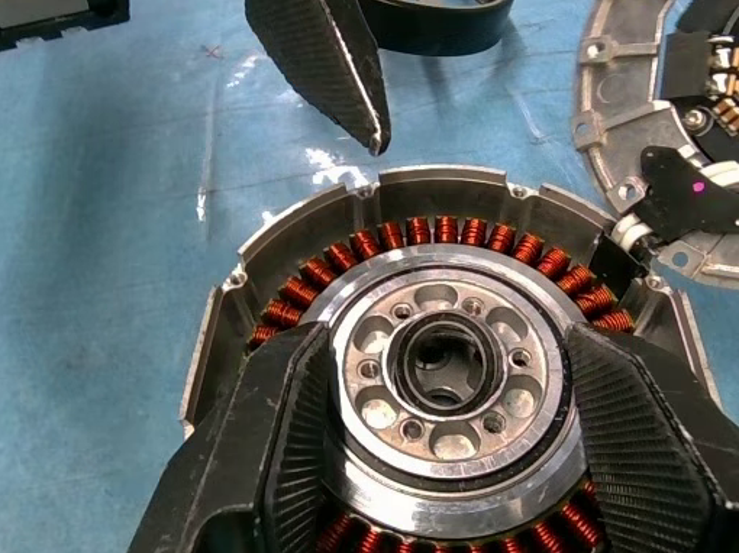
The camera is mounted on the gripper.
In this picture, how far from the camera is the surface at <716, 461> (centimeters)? 6.2 centimeters
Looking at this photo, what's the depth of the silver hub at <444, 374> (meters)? 0.106 meters
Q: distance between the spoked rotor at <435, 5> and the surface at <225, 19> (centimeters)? 9.7 centimeters
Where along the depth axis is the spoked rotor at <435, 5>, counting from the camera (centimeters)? 17.6 centimeters
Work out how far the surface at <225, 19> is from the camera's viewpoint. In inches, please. 9.1 inches
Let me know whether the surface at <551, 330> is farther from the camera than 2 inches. Yes
